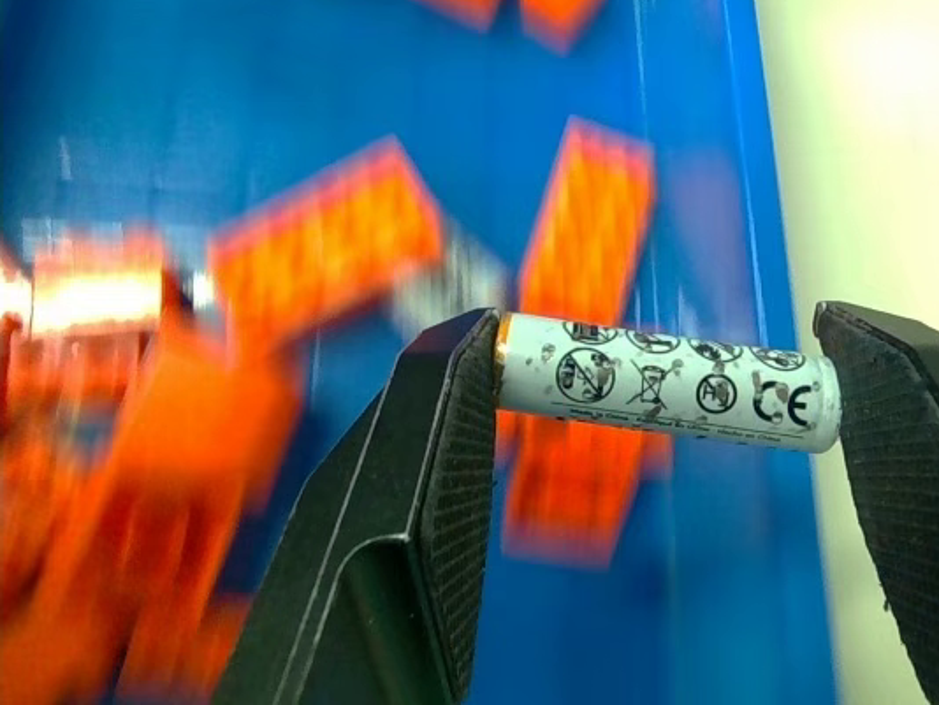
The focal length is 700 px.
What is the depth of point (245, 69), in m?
0.219
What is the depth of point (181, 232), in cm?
19.4
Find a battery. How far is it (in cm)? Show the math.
Location: (667, 384)
Opposite edges: (661, 431), (675, 337)
Apparent size = sqrt((675 - 661)^2 + (431 - 337)^2) = 95 px
Actual size ≈ 1.3 cm
Distance = focal length * actual size / apparent size = 700 * 1.3 / 95 = 9.6 cm
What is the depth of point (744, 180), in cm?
17.4
